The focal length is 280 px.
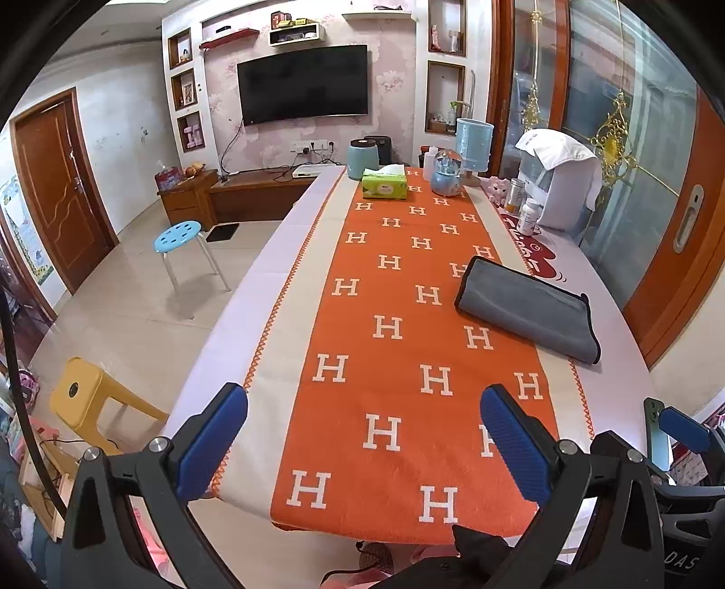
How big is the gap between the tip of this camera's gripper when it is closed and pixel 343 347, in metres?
0.288

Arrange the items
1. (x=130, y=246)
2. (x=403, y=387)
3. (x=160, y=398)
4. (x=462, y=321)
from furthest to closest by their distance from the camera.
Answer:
(x=130, y=246)
(x=160, y=398)
(x=462, y=321)
(x=403, y=387)

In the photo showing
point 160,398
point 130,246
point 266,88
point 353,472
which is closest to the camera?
point 353,472

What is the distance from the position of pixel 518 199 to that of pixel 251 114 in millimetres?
2276

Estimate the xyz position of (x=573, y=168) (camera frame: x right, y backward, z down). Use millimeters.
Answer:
(599, -542, -391)

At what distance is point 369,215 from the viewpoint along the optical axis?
2.348 ft

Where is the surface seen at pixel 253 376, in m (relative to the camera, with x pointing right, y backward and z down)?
(-0.158, -0.378, 0.102)

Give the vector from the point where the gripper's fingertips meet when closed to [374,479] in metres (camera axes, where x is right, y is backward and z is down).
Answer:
(0.016, -0.148, 0.165)

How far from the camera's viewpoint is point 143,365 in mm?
1233

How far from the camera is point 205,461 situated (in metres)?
0.070

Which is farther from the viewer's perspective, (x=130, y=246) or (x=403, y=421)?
(x=130, y=246)

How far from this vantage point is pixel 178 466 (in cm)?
5.7

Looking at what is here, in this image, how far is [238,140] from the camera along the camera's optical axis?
2.086 metres

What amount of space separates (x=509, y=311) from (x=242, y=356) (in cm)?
44.9

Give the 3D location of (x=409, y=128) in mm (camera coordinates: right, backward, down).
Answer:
(400, -1934, -1464)

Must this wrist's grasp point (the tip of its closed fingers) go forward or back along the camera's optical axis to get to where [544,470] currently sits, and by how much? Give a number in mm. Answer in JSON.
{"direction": "back", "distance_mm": 73}

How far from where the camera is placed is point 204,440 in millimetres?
72

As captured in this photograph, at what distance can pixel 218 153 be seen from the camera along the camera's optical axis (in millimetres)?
2160

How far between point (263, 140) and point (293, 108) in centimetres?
43.2

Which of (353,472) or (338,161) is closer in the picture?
(353,472)

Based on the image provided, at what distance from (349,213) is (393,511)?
0.680 metres

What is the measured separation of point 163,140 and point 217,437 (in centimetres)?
411.0

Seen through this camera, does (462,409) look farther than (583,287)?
No

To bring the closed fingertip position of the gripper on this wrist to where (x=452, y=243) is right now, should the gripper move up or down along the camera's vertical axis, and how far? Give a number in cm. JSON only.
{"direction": "up", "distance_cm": 18.5}

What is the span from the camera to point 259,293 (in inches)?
19.86

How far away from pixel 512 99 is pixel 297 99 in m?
1.641

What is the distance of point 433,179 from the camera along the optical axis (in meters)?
0.817
